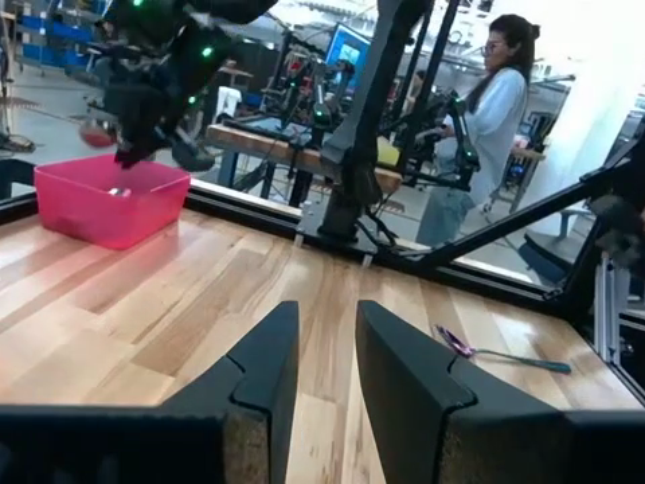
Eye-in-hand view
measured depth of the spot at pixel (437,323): 0.542 m.
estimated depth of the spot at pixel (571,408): 0.443 m.
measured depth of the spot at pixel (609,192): 0.612 m.
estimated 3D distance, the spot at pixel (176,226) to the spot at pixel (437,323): 0.372 m.
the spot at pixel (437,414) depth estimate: 0.062 m.
